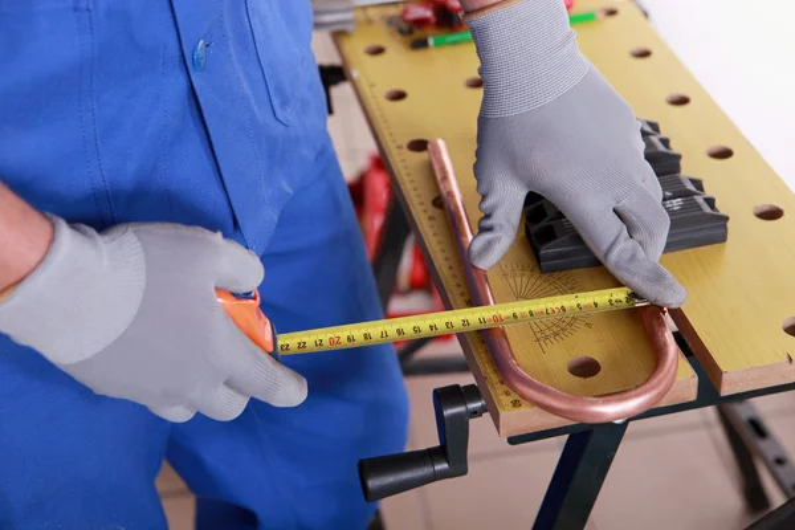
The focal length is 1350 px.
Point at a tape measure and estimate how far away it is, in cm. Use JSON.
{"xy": [453, 322], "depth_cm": 85.2}
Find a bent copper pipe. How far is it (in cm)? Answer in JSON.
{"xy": [508, 357], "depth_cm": 83.5}
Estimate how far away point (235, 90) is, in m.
0.874
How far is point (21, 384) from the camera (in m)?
0.848
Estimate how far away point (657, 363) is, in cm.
83.1
